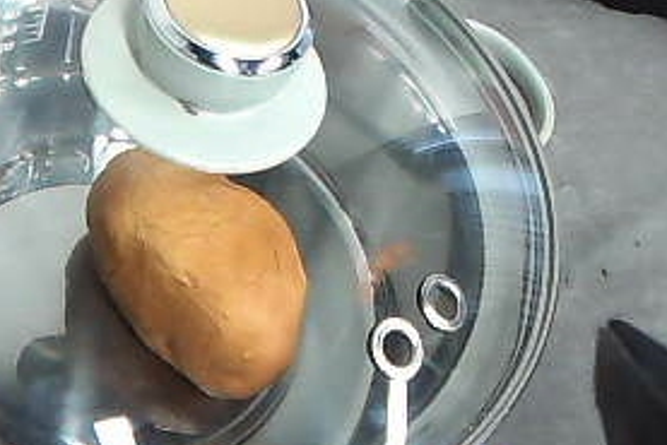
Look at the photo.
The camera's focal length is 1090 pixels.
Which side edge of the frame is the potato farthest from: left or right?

Right.

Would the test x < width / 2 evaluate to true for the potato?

Yes.

